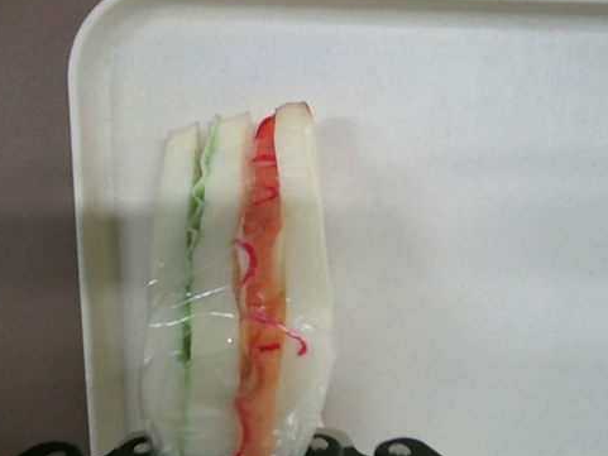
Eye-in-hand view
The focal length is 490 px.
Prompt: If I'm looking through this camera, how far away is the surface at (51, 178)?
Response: That's 190 mm.

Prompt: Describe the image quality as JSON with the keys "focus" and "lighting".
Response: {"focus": "slightly soft", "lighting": "indoor, fairly even, with faint shadows"}

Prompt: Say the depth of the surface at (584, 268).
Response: 188 mm, roughly.

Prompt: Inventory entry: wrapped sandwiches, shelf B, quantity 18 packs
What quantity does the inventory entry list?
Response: 18 packs

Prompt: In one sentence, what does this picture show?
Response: A sandwich in clear plastic wrap, with green and orange-red fillings between pale layers, lies on an off-white tray.

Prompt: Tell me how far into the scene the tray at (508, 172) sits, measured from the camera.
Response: That's 185 mm.

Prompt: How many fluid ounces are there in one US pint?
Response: 16 fluid ounces

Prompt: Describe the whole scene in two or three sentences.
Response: A plastic-wrapped sandwich with three pale layers rests on the left part of an off-white tray with a rounded corner and raised rim. Green filling shows between two of the layers, and orange-red filling with bright pinkish-red strands shows between the other two. A brownish-grey surface is visible beyond the tray, and dark gripper parts poke in along the bottom edge.

